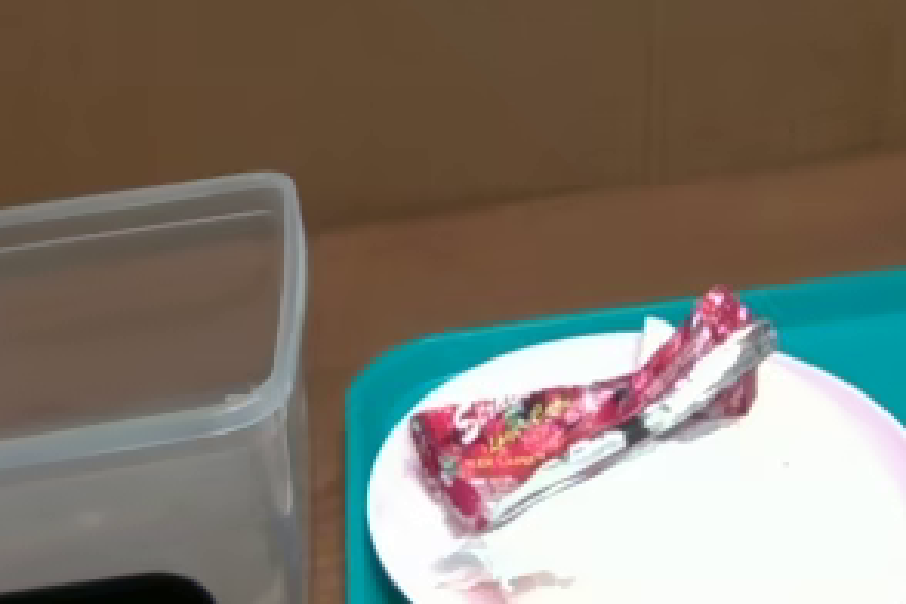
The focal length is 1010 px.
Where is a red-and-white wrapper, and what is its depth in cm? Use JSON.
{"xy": [513, 448], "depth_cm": 35.0}
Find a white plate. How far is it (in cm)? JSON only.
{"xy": [802, 488], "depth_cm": 34.7}
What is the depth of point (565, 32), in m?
0.566
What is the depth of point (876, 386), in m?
0.404
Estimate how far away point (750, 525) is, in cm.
33.6
